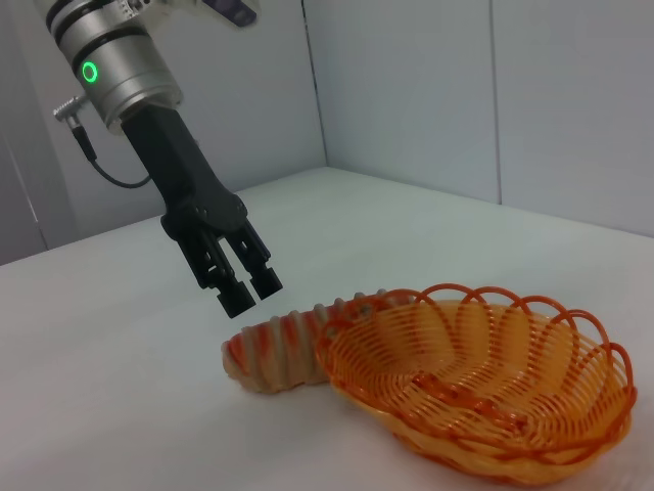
Question: The bread near (272, 358) or the spot at (427, 442), which one's closer?
(A) the bread near (272, 358) (B) the spot at (427, 442)
Answer: (B) the spot at (427, 442)

Question: Out of the spot at (347, 194) and the spot at (433, 415), which is closer in?
(A) the spot at (347, 194) (B) the spot at (433, 415)
Answer: (B) the spot at (433, 415)

Question: How much depth separates the spot at (260, 402) from the spot at (88, 174)?
(A) 8.6 inches (B) 39.9 inches (C) 18.5 inches
Answer: (C) 18.5 inches

Question: Checking: how far is the spot at (407, 385) from my camera right now?
(A) 32.2 inches (B) 15.4 inches
Answer: (B) 15.4 inches

Question: Report the depth value at the spot at (330, 445).
(A) 26.6 inches (B) 14.7 inches
Answer: (B) 14.7 inches

